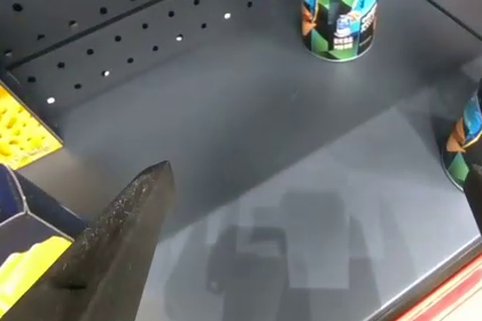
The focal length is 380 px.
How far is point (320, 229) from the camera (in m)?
0.258
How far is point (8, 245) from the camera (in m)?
0.161
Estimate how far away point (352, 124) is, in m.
0.301
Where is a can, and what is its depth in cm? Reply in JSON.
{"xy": [339, 7], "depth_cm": 28.2}
